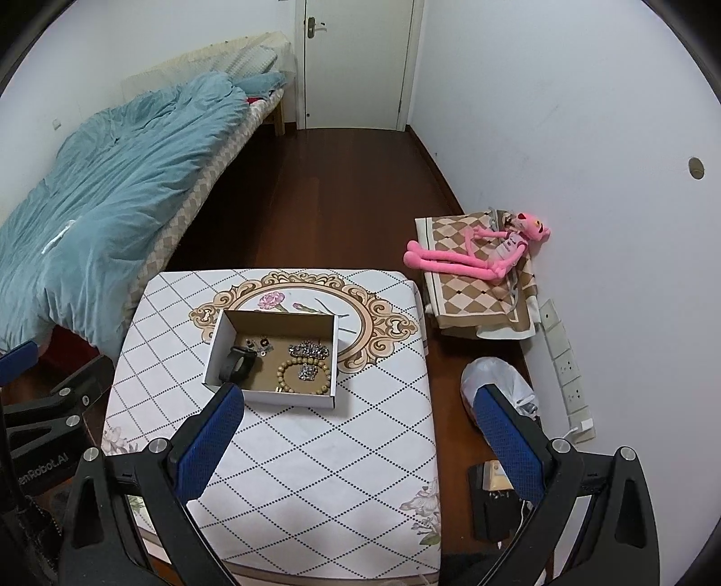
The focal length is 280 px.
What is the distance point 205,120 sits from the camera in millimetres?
765

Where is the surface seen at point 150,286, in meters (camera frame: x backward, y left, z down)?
(-0.483, 0.455, -0.043)

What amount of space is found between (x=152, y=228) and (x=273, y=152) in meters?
1.56

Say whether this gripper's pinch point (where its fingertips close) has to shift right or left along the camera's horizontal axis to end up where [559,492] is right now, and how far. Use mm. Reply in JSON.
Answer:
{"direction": "right", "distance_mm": 51}

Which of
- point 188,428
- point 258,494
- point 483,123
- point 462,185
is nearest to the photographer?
point 188,428

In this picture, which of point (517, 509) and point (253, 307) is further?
point (517, 509)

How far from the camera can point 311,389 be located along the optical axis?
1.310 ft

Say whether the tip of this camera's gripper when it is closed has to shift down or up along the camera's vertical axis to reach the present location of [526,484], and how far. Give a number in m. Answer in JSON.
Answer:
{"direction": "down", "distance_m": 0.020}

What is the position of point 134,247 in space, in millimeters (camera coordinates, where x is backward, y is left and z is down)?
(-458, 498, -131)

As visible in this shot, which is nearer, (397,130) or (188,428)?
(188,428)

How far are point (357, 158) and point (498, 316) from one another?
57.82 inches

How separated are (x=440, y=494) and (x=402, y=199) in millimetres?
1402

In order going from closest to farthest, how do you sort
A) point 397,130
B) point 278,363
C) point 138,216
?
point 278,363, point 138,216, point 397,130

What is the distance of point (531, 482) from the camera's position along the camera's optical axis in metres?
0.06

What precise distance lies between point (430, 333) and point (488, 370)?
265 millimetres

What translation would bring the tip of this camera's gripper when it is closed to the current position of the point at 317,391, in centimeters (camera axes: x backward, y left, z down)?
(-26.3, 6.1, 8.8)

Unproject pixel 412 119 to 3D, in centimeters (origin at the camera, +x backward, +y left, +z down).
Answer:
(-194.0, -46.0, -158.2)

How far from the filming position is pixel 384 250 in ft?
3.96

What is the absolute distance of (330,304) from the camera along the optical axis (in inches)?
19.26

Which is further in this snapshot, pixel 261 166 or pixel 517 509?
pixel 261 166

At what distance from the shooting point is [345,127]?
205.5 centimetres

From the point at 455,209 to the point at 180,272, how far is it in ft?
4.35

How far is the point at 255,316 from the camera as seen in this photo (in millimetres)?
397

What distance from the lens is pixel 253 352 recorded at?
39.1 cm

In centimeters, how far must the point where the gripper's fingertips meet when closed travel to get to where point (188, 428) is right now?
8.1

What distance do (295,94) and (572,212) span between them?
216.0 cm

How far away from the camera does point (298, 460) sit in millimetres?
339
